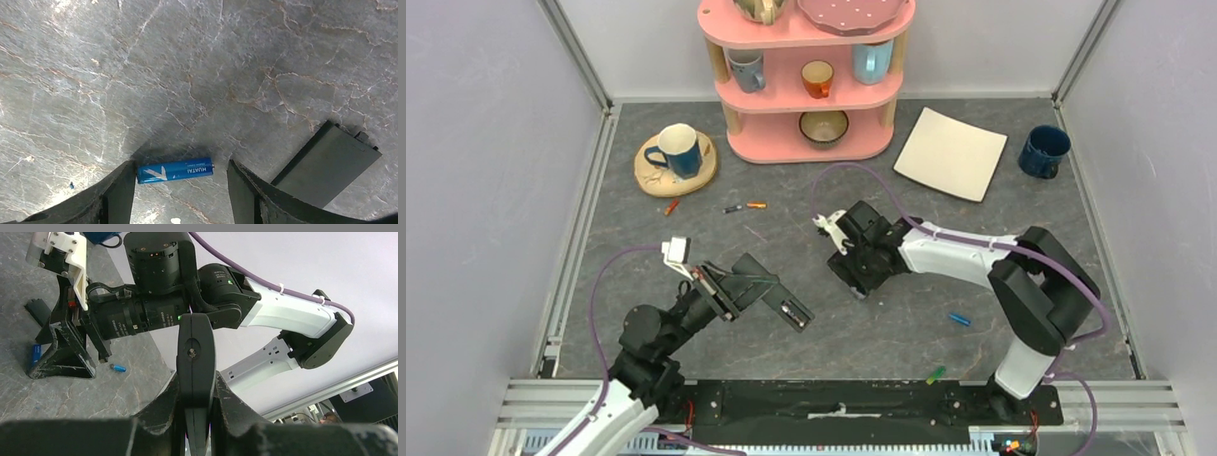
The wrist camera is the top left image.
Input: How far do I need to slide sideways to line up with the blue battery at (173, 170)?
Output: 4 mm to the left
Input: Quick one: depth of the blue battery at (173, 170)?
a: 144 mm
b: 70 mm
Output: a
